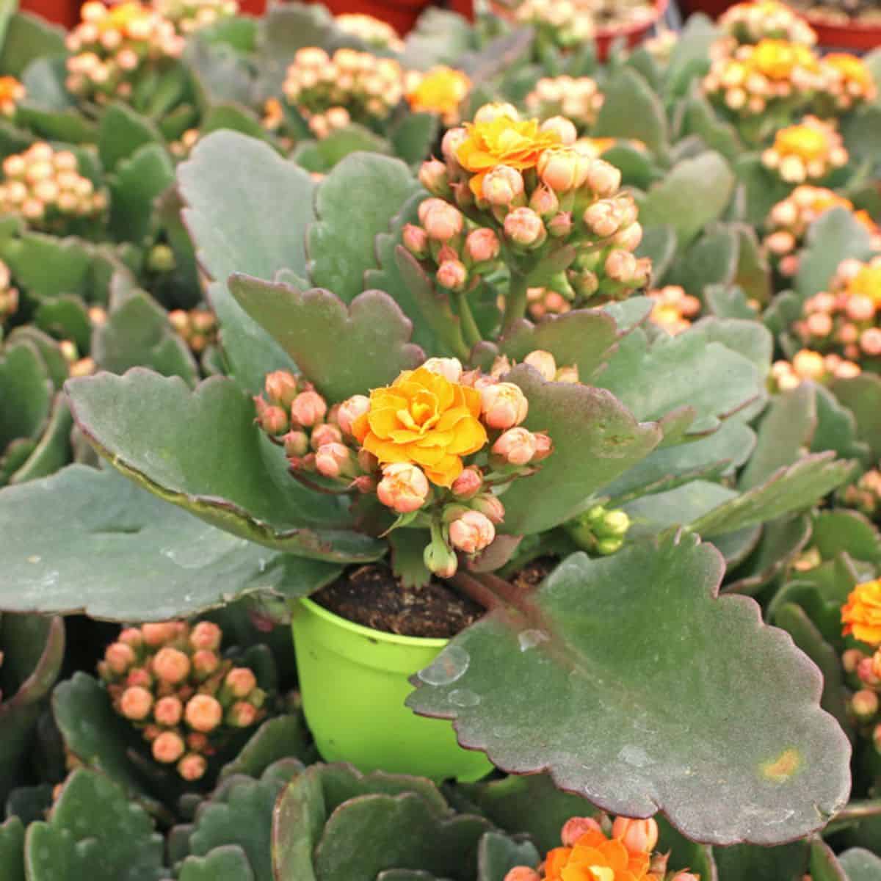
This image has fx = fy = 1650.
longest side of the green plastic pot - 2.8 in.
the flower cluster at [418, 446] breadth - 2.8 in.
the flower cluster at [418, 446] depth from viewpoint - 15.6 in.
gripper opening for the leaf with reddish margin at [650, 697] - 2.8 in.
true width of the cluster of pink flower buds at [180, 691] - 1.9 in.
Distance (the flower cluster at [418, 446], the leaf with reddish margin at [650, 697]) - 3.4 in.
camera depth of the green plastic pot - 18.6 in.
